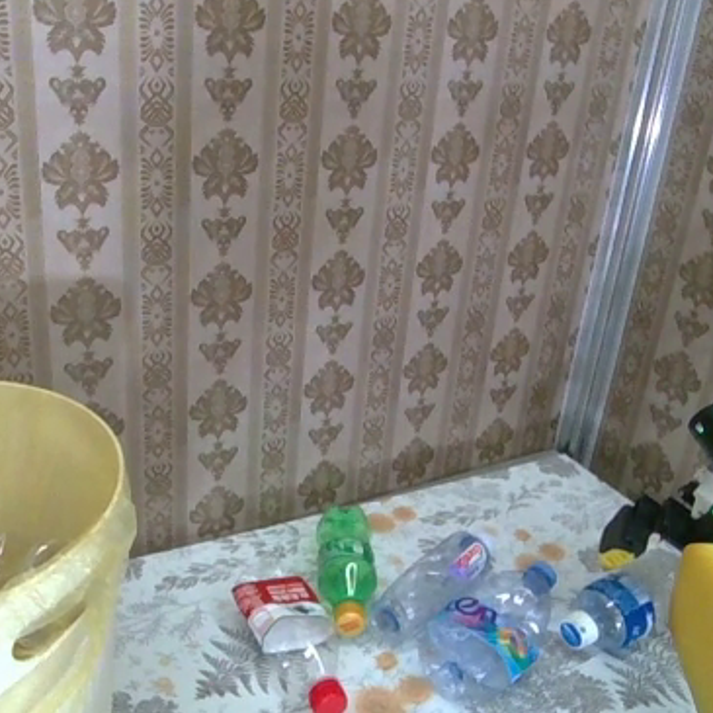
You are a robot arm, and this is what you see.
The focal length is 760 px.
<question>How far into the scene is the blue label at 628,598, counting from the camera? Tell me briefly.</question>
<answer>73.9 cm or so.</answer>
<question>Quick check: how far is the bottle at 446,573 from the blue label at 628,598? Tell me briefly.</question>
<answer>Somewhere around 17.4 cm.</answer>
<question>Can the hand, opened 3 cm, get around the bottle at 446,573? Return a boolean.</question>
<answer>False</answer>
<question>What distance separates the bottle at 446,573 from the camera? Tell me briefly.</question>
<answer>About 78.1 cm.</answer>
